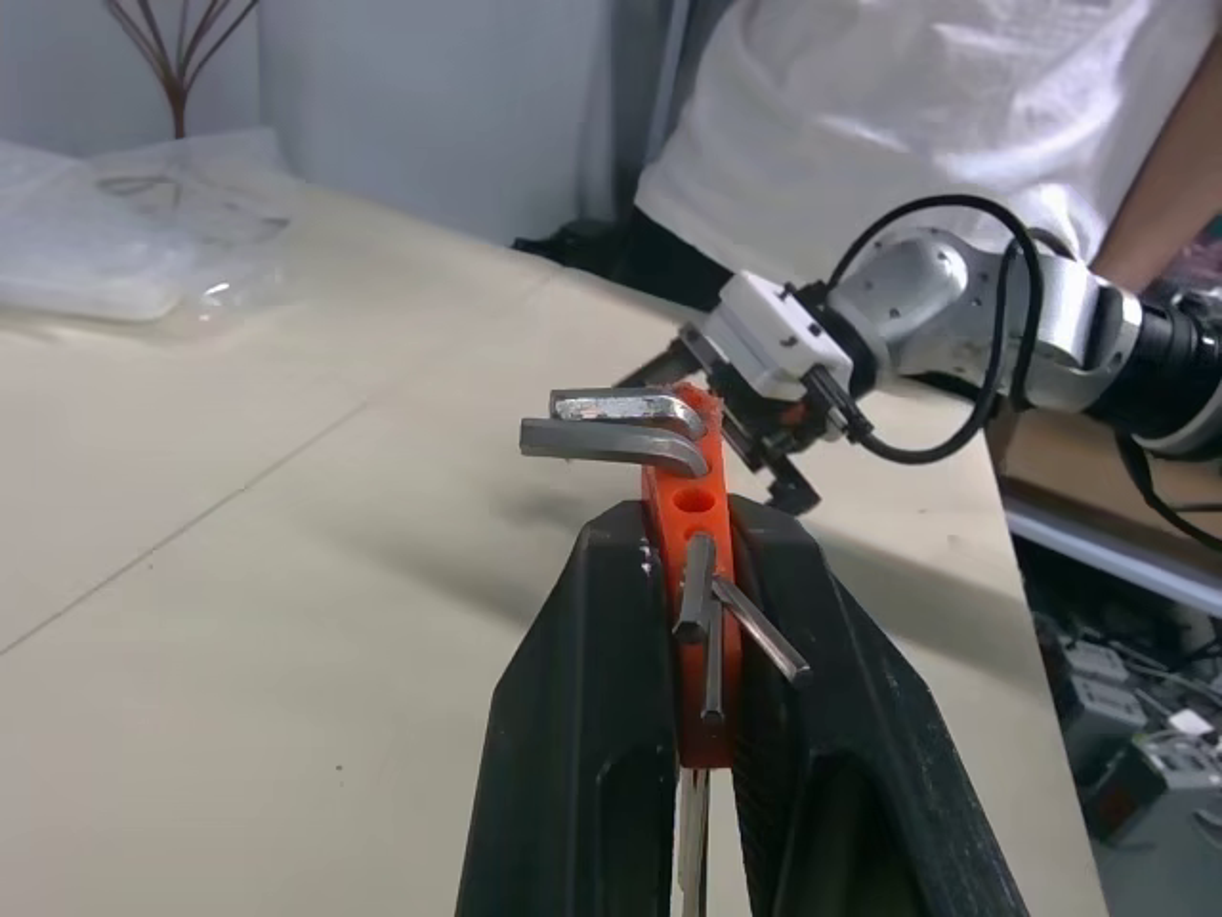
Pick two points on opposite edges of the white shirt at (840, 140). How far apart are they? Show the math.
True size ≈ 40.9 cm
Endpoints: (671, 140), (1154, 140)
Size in the image = 1154 − 671 = 483 px
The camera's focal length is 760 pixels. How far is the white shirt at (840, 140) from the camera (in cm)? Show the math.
Distance = focal length × true size ÷ size in the image = 760 × 40.9 ÷ 483 = 64.4 cm
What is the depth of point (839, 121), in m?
0.63
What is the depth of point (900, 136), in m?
0.62
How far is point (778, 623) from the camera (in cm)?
6.8
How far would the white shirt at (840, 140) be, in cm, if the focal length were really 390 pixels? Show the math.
Distance = focal length × true size ÷ size in the image = 390 × 40.9 ÷ 483 = 33.0 cm
